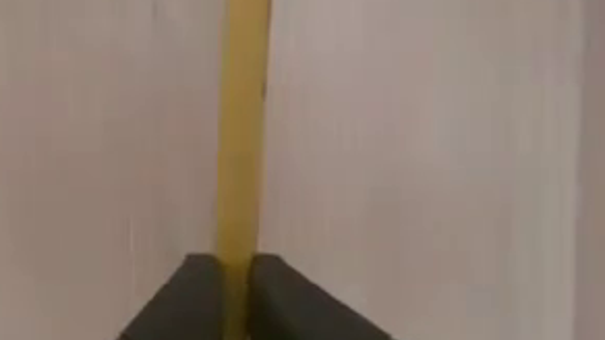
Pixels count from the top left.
Q: how far away is the spot at pixel (334, 36) from the camera in this shot
[A] 13 in
[B] 3 in
[C] 6 in
A: [C] 6 in
Q: I'm checking: the spot at pixel (309, 52) further than 3 in from the camera?
[A] No
[B] Yes
A: [B] Yes
Q: Checking: how far is the spot at pixel (548, 96) from my camera right now?
[A] 6 in
[B] 11 in
[C] 33 in
[D] 19 in
A: [A] 6 in
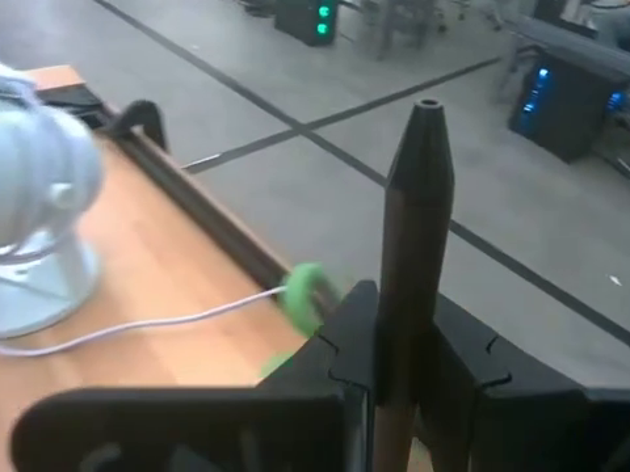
Q: how far away is the black pen @ (411, 249) from the camera in this shot
[A] 1 in
[B] 6 in
[C] 3 in
A: [C] 3 in
Q: I'm checking: the spot at pixel (12, 28) further than 200 in from the camera?
[A] Yes
[B] No
A: [B] No
Q: Checking: how far is the spot at pixel (205, 24) from my camera right now?
[A] 283 in
[B] 82 in
[C] 124 in
[D] 187 in
A: [C] 124 in
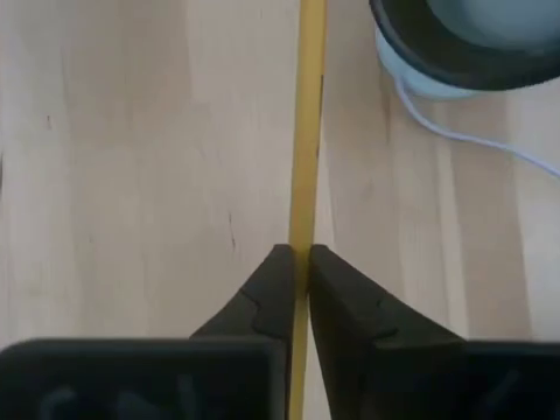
Q: how far away is the spot at pixel (158, 298) from the camera in this shot
[A] 11 in
[B] 16 in
A: [A] 11 in
Q: I'm checking: the spot at pixel (57, 23) further than 6 in from the camera?
[A] No
[B] Yes
A: [B] Yes
Q: Checking: how far is the yellow pencil @ (306, 128) from my camera right now?
[A] 8 in
[B] 4 in
A: [B] 4 in
